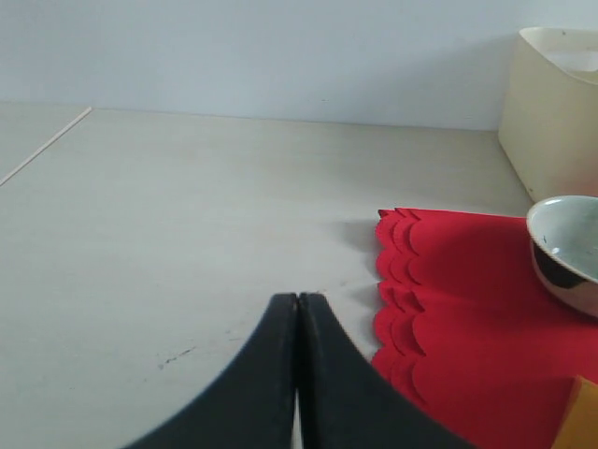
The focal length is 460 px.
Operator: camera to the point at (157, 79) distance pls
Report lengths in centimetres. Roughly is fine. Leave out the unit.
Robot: 66
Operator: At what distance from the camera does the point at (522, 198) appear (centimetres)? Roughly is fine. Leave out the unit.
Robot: 51
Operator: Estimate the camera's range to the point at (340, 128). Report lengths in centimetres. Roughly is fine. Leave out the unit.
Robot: 66
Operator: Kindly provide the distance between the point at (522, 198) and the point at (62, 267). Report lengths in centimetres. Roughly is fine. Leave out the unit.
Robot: 46
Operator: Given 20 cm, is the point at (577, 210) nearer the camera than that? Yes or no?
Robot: no
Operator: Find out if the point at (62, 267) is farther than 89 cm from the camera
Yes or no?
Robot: no
